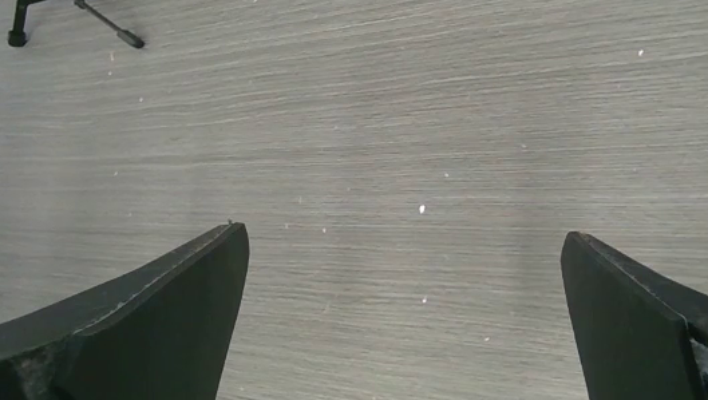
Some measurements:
The distance from the camera to the surface at [332, 367] is 0.42 metres.
Ranking the surface at [188, 182] and the surface at [491, 63] by depth, the farther comes out as the surface at [188, 182].
The camera is separated from the surface at [652, 18] by 0.34 metres.
From the lens, the surface at [450, 238] is about 0.39 metres away.
The depth of the surface at [507, 356] is 0.36 metres.
Looking through the camera, the surface at [498, 281] is about 0.37 metres away.
The distance of the surface at [188, 182] from the surface at [507, 356] is about 0.31 metres.
